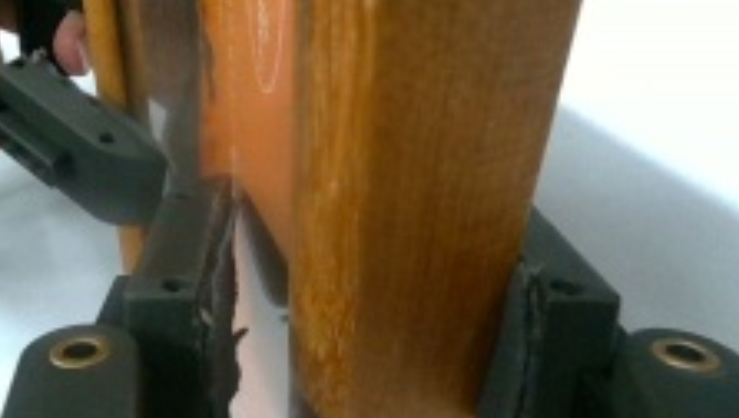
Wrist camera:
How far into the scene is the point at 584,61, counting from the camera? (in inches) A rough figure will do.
Around 10 in
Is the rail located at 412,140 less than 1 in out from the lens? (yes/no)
No
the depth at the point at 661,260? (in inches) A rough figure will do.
Around 7 in
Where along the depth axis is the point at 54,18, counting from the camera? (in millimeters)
Around 204 mm
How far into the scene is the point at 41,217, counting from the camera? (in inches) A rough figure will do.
Around 11 in
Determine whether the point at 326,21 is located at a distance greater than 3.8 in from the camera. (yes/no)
No
